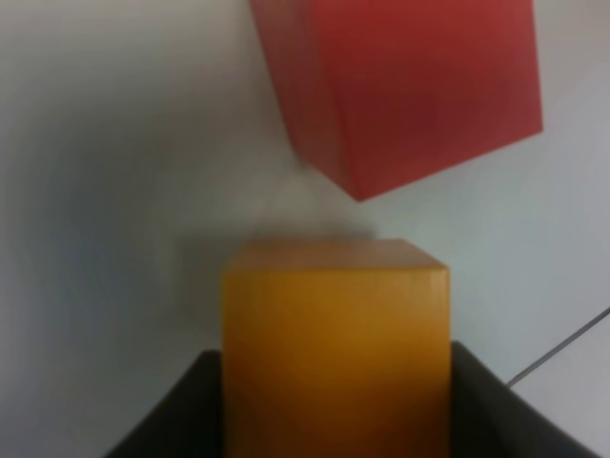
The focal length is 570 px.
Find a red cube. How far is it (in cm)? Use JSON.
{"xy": [410, 86], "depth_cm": 9.9}
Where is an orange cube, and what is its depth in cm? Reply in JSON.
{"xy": [335, 343], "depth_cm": 10.3}
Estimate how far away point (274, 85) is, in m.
0.130
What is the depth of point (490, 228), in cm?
17.0
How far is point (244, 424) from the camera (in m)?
0.105
